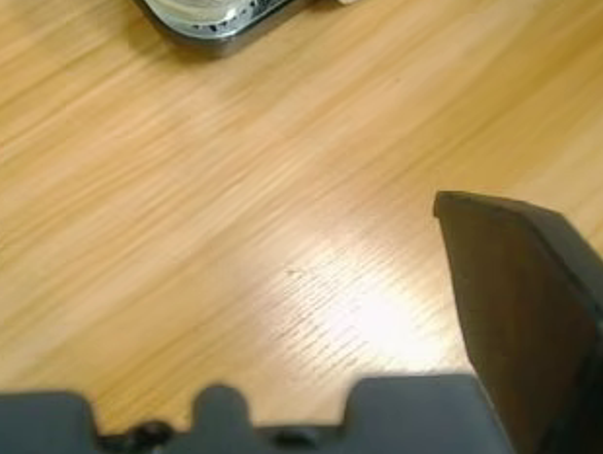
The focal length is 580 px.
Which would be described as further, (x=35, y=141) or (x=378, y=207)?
(x=378, y=207)

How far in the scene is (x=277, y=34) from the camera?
31.4cm

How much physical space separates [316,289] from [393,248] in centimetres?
4.7

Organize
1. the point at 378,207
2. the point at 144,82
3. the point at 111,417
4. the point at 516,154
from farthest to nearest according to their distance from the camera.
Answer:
the point at 516,154, the point at 378,207, the point at 144,82, the point at 111,417

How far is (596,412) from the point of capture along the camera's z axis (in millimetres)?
86

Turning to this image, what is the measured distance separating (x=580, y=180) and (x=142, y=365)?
25.7 centimetres

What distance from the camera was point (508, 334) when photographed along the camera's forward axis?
10.3 cm

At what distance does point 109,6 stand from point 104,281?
0.14m

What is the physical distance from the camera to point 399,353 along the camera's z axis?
0.29 m

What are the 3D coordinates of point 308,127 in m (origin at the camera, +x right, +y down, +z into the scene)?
(0.003, -0.051, 0.307)

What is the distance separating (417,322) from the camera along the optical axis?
11.75 inches

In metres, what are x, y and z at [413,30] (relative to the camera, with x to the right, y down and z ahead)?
(0.060, -0.107, 0.340)

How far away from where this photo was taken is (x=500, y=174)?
13.17 inches

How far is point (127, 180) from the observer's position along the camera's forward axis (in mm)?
270

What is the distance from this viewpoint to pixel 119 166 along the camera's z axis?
0.888 ft

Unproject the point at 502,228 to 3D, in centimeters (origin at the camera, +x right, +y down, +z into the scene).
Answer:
(3.4, 0.1, 10.6)

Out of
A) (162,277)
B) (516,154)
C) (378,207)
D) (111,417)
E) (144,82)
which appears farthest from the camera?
(516,154)

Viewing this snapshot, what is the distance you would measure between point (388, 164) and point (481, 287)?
20.7 centimetres

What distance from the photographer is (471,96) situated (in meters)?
0.34

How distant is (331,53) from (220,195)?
0.331ft

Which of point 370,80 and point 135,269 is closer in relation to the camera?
point 135,269

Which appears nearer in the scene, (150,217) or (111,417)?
(111,417)

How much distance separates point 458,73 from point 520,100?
0.126 ft
